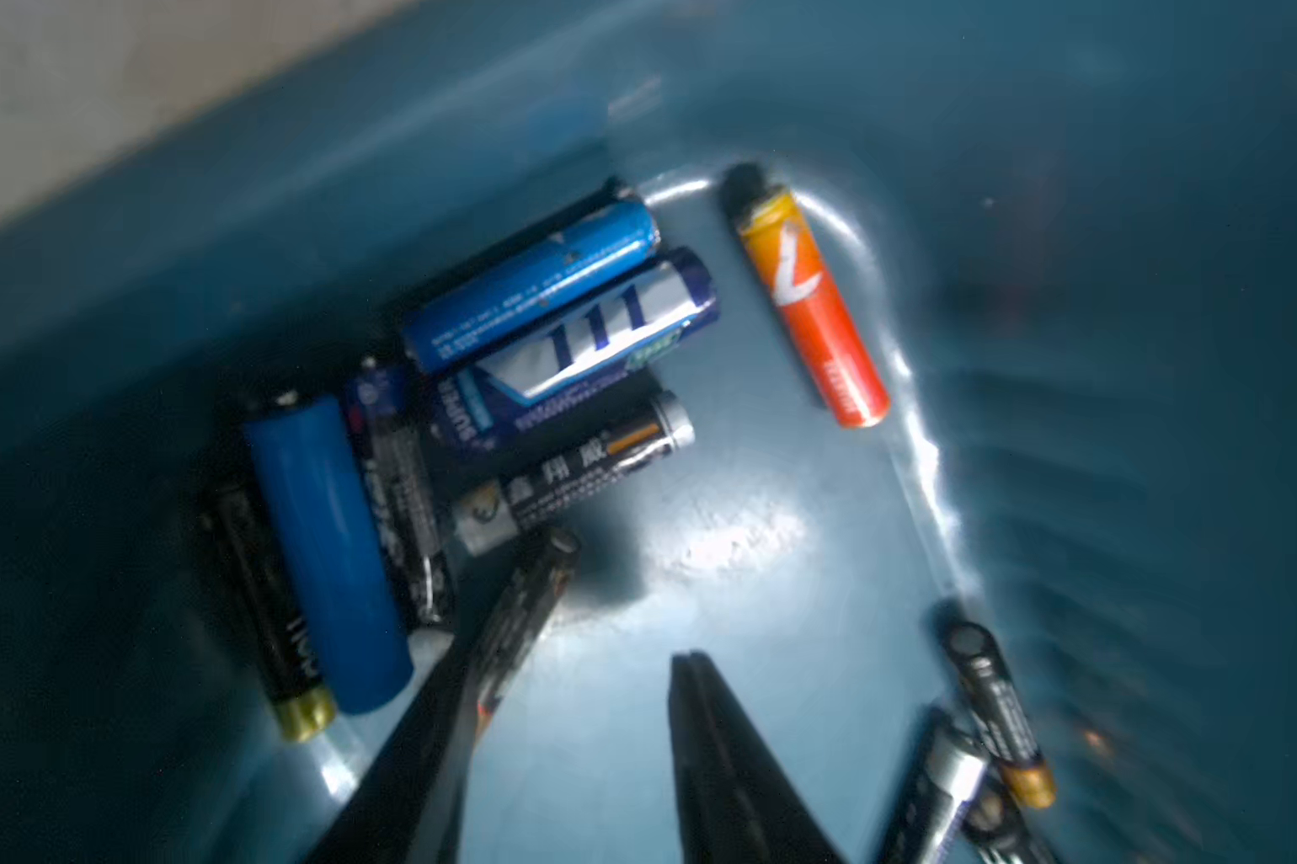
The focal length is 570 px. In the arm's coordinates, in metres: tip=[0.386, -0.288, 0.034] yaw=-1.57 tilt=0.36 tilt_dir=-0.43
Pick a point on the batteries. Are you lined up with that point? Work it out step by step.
Batteries: at (500, 394)
Where the gripper would land: (576, 631)
Offset right in the image ≈ -0.014 m
Offset up in the image ≈ 0.046 m
Image right, in the arm's axes = (cos(yaw), sin(yaw)) = (cos(-1.57), sin(-1.57)) = (0.001, -1.000)
Image up, in the arm's axes = (-sin(yaw), cos(yaw)) = (1.000, 0.001)
Move = offset right * image right + offset up * image up = -0.014 * (0.001, -1.000) + 0.046 * (1.000, 0.001) = (0.046, 0.014) m
Goal = tip + move = (0.386, -0.288) + (0.046, 0.014) = (0.432, -0.274) m
Distance to move = sqrt(0.046^2 + 0.014^2) = 0.048 m
Lined up (within 0.02 m)? 0.048 >= 0.02, so no
